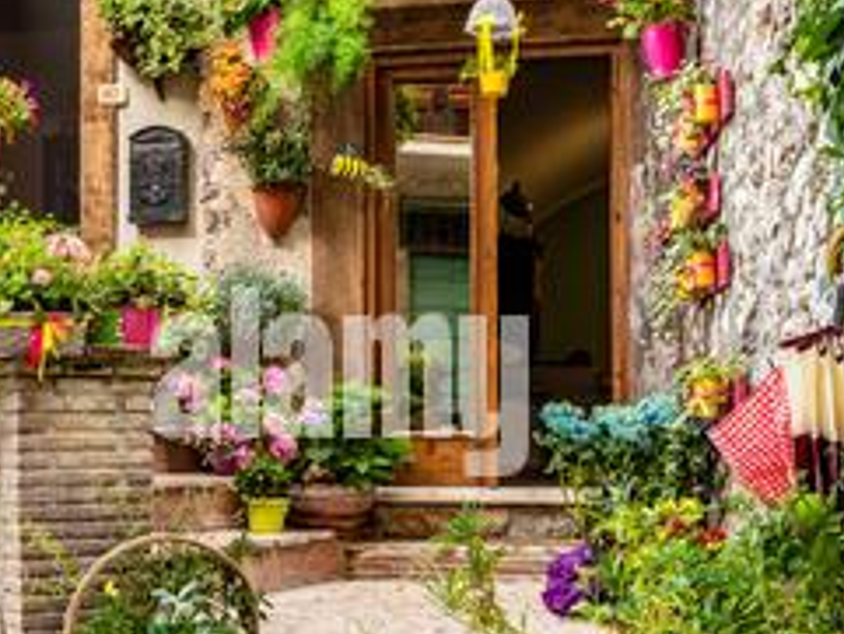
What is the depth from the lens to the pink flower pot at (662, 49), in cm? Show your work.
Edges: (662, 21), (662, 79)
Real size across the view ≈ 32.3 cm
Size in pixels = 79 - 21 = 58 px
Focal length ≈ 1380 px
Depth = focal length * real size / size in pixels = 1380 * 32.3 / 58 = 768.5 cm
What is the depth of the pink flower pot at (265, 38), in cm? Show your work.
Edges: (268, 8), (257, 62)
Real size across the view ≈ 33.5 cm
Size in pixels = sqrt((268 - 257)^2 + (62 - 8)^2) = 55 px
Depth = focal length * real size / size in pixels = 1380 * 33.5 / 55 = 840.5 cm
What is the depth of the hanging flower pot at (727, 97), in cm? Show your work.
Edges: (723, 69), (726, 122)
Real size across the view ≈ 24.4 cm
Size in pixels = sqrt((726 - 723)^2 + (122 - 69)^2) = 53 px
Depth = focal length * real size / size in pixels = 1380 * 24.4 / 53 = 635.3 cm
